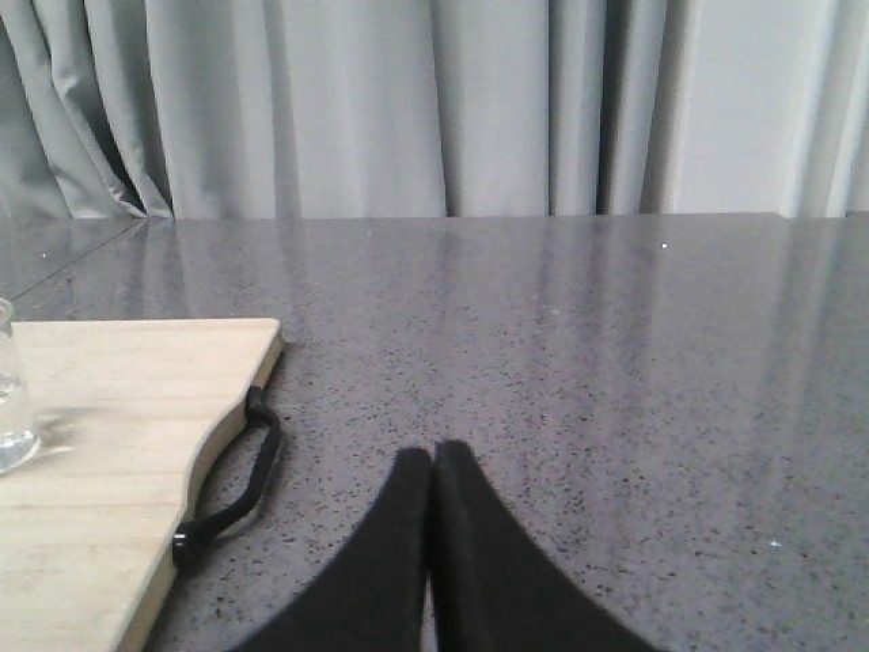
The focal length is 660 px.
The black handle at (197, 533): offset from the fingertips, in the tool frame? 85 millimetres left; 86 millimetres down; 97 millimetres forward
